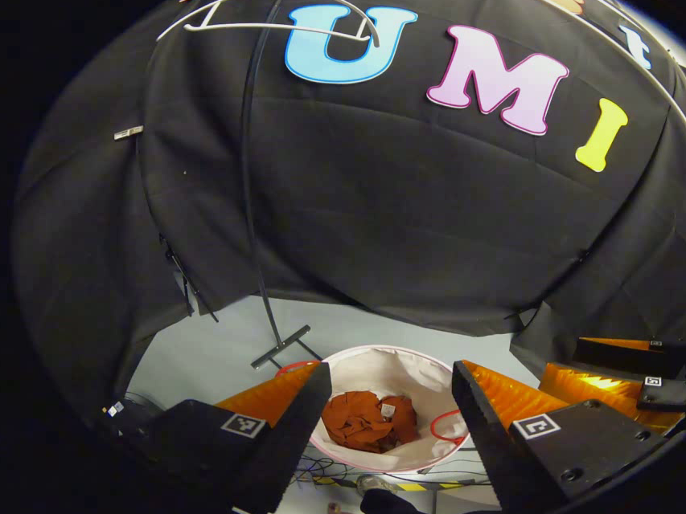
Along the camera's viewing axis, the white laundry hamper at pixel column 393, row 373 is 69.8 cm out.
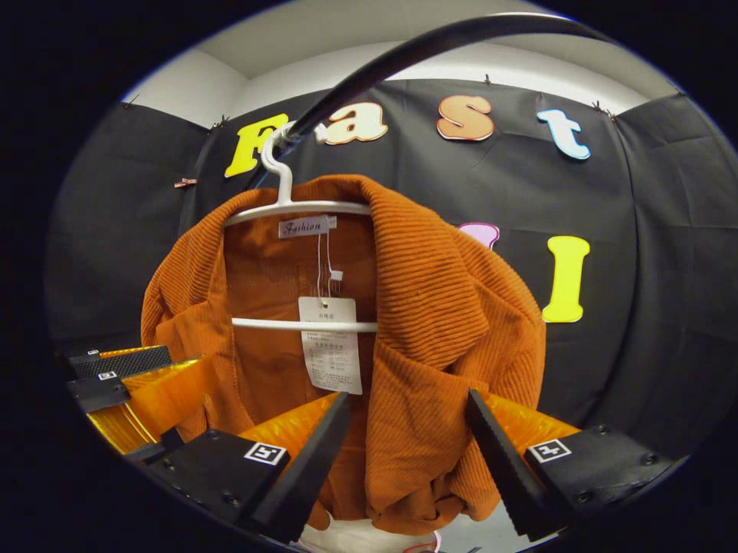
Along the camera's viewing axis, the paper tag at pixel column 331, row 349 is 17.8 cm out.
